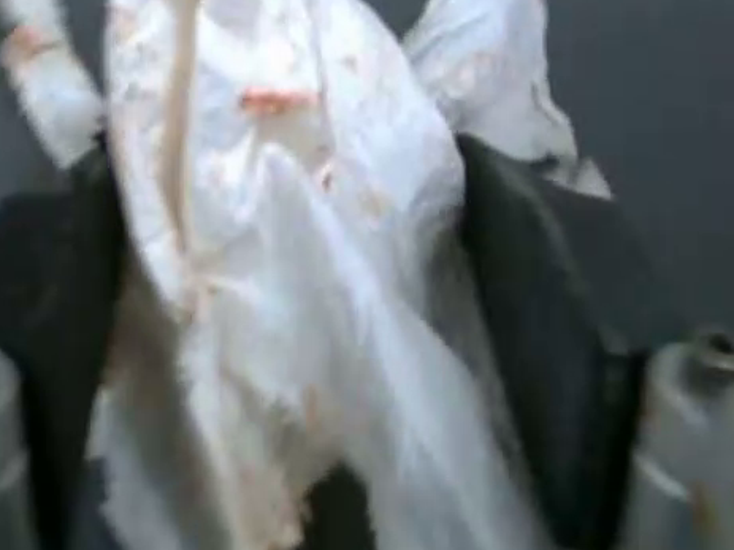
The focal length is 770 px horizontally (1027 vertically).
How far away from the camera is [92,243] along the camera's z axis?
0.100 m

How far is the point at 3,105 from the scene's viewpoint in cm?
12.3

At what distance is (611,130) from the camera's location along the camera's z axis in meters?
0.154

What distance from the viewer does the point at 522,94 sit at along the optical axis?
5.37 inches

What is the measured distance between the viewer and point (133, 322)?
109mm

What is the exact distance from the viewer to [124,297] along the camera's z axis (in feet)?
0.362
